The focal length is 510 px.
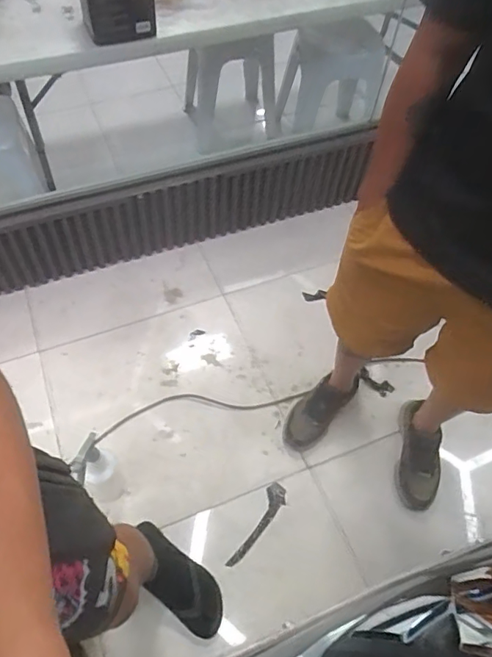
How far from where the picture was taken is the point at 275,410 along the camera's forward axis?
4.784 ft

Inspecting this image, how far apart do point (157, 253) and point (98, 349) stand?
41.0 centimetres

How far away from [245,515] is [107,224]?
93.9cm

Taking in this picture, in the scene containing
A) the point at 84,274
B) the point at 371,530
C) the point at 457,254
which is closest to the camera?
the point at 457,254

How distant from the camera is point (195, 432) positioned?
1425mm

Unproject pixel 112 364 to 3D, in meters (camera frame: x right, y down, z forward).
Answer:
(-0.404, 0.106, 1.514)

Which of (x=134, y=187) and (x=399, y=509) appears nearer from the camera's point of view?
(x=399, y=509)

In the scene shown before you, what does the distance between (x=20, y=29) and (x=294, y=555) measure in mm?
1454

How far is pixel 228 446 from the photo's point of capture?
140.5 cm

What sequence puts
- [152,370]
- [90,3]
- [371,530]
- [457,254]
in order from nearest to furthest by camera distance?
[457,254] < [90,3] < [371,530] < [152,370]

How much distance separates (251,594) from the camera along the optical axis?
3.928 ft

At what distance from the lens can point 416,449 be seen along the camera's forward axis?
4.509 feet

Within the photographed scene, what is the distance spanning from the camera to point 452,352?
86.6 centimetres

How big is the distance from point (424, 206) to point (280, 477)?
849mm

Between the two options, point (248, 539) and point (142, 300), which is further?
point (142, 300)

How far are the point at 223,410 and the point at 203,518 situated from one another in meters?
0.29

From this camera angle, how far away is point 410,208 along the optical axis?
0.77m

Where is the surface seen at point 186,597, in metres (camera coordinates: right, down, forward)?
(-0.137, 0.597, 1.173)

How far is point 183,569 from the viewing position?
121.8cm

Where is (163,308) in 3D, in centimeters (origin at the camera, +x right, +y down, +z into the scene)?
(-27.2, -6.7, 163.5)

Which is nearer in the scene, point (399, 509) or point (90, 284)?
point (399, 509)

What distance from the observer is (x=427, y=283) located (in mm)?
761

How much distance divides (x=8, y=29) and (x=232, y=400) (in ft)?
3.77
